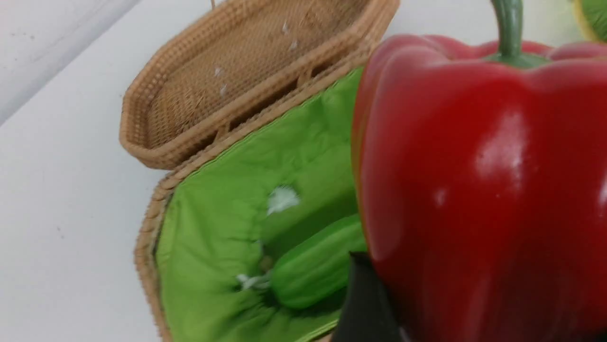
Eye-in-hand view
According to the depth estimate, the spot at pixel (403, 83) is 9 cm from the camera.
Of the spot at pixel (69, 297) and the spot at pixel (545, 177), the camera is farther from the spot at pixel (69, 297).
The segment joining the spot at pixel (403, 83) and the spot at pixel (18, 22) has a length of 54 cm.
